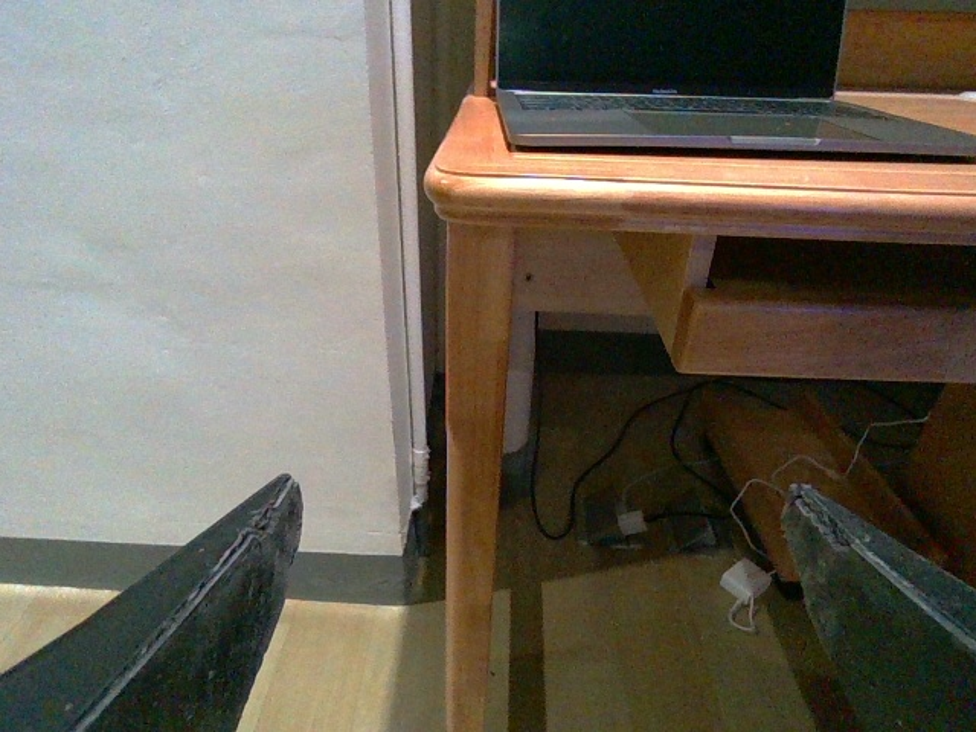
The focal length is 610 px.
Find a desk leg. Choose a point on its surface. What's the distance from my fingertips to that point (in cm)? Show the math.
Where the fingertips would meet: at (540, 502), depth ≈ 10.2 cm
Desk leg: at (479, 250), depth ≈ 33.4 cm
Ahead = object depth - fingertip depth = 33.4 - 10.2 = 23.2 cm
Right of the fingertips ≈ -1.3 cm
Down from the fingertips ≈ -8.9 cm
Total distance = sqrt(ahead^2 + right^2 + down^2) = sqrt(23.2^2 + (-1.3)^2 + (-8.9)^2) = 24.9 cm
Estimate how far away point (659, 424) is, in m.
1.340
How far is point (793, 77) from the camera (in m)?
0.562
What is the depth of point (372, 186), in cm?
63.1
